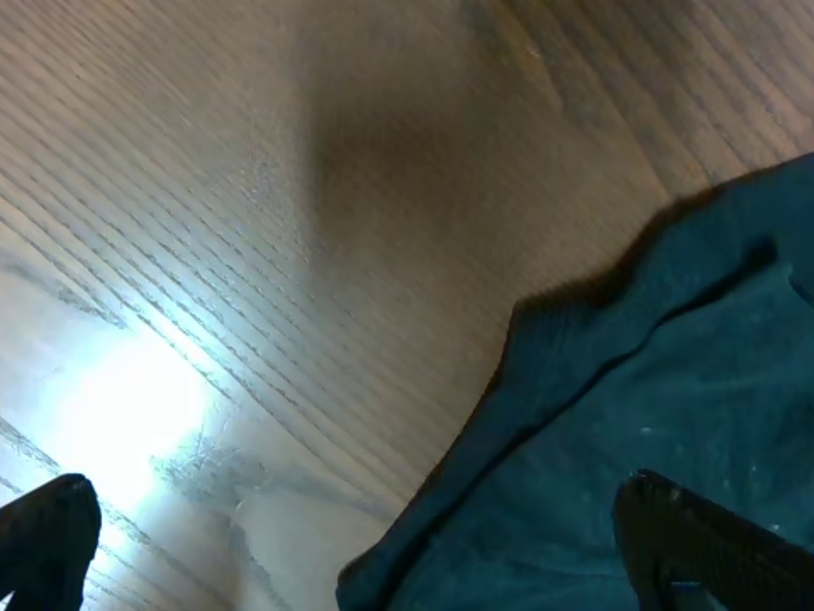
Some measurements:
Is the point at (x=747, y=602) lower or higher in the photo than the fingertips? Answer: lower
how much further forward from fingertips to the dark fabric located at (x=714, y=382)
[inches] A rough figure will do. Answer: 6
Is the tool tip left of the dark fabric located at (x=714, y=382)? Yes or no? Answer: yes
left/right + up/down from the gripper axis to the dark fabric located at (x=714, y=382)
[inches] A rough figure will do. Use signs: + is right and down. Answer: [7, 3]
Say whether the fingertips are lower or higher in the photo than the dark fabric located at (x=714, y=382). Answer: lower
